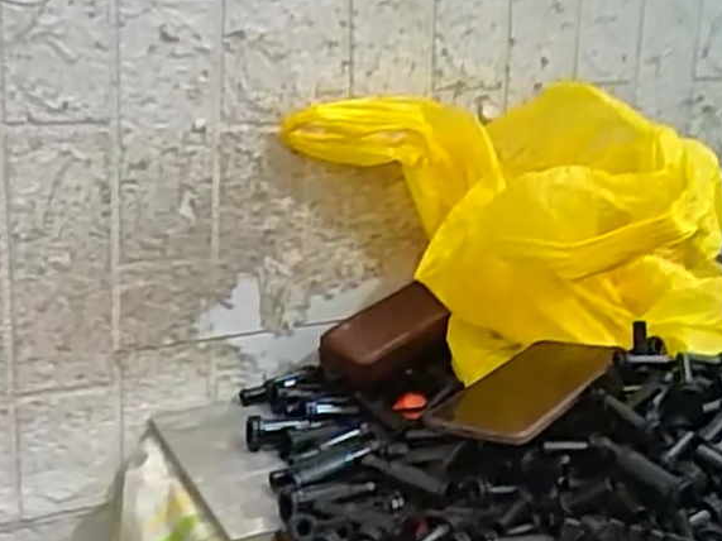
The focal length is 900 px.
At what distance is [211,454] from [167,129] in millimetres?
244

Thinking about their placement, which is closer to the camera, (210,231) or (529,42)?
(210,231)

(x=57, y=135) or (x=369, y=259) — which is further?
(x=369, y=259)

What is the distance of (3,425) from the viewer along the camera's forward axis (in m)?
0.67

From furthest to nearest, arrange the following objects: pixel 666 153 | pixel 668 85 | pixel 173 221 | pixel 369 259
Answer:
pixel 668 85 → pixel 369 259 → pixel 173 221 → pixel 666 153

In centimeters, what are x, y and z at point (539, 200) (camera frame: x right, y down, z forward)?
(11.1, -4.4, 55.9)

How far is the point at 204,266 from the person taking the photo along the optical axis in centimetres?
71.2

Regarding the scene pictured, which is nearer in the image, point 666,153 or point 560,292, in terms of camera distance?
point 666,153

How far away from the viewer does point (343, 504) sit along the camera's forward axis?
0.56 meters

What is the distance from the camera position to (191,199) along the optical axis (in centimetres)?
69.1

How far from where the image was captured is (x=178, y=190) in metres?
0.68

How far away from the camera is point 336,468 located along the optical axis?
606 millimetres

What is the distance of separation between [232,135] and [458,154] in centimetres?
17.7

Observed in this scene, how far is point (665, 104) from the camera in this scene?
89.4 cm

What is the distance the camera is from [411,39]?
0.73 meters

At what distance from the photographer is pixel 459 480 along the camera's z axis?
0.58 meters

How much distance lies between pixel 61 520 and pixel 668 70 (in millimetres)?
690

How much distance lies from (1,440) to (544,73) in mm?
546

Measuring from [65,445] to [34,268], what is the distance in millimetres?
144

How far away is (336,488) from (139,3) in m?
0.36

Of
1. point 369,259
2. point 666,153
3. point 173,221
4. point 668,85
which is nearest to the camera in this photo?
point 666,153

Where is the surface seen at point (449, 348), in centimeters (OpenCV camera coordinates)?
(7.2, 6.3, 72.6)

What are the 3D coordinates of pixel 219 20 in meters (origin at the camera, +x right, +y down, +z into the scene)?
(-0.104, -0.183, 0.654)
